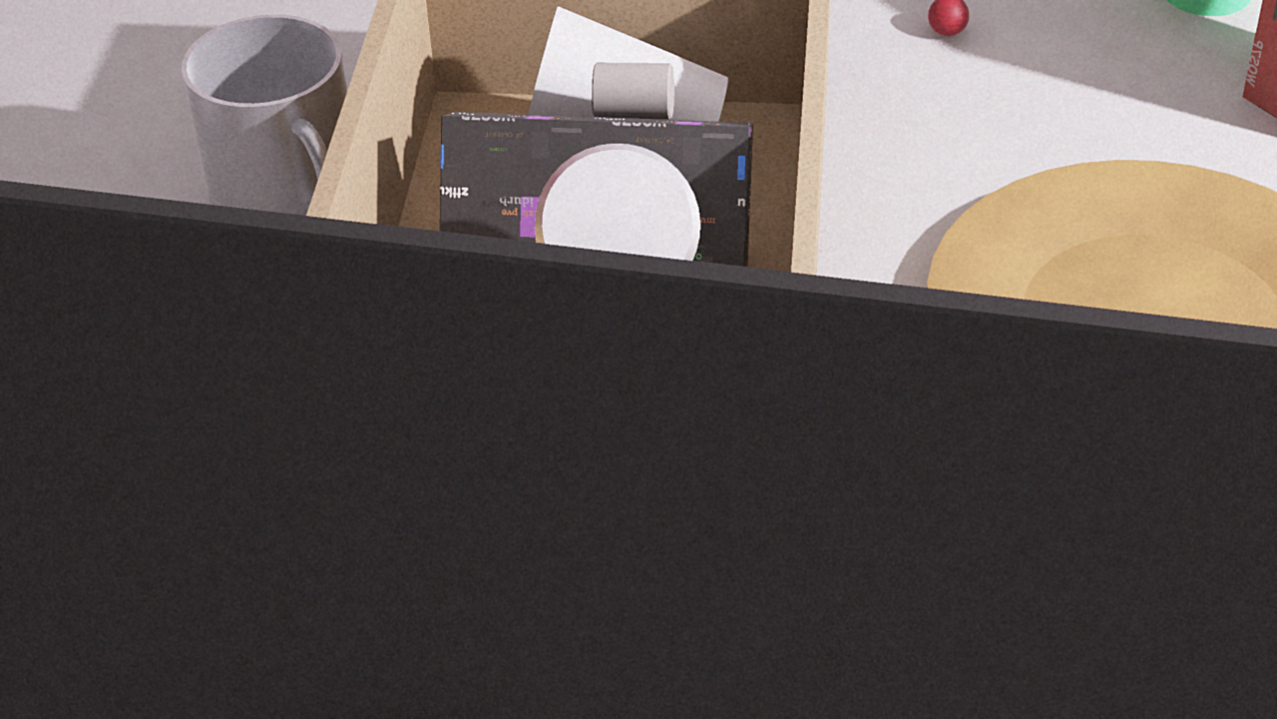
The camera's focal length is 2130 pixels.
**Question:** How far off is the can located at <620, 204> from whoever took this picture? Give it in feet. Number only.
**Answer:** 3.6

**Question:** Report the depth value at the mug located at <268, 135>. Give it in feet. Number only.
**Answer:** 4.0

**Question:** Compared with the cylinder located at <633, 90>, is the ball located at <948, 17> farther from the camera?
**Answer:** Yes.

